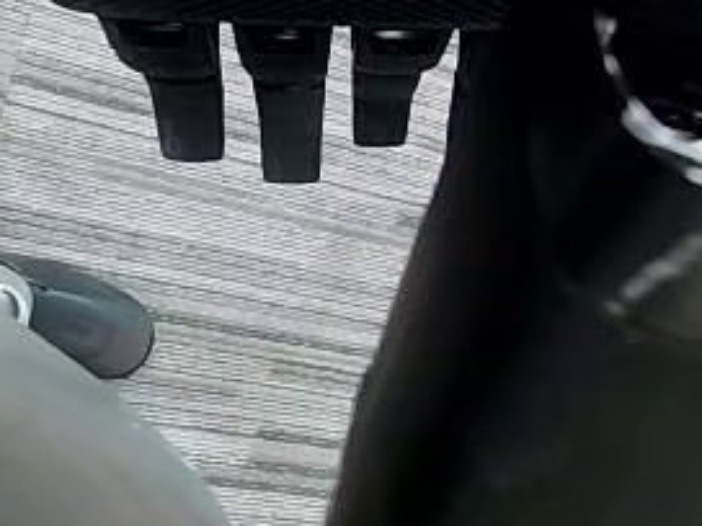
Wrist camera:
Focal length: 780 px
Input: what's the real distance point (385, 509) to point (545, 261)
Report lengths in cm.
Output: 3.2
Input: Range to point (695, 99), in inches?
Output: 2.3
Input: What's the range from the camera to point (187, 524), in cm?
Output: 14.7
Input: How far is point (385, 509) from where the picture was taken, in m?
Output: 0.075
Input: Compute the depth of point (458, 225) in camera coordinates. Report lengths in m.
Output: 0.064
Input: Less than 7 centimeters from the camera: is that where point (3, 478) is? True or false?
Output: False
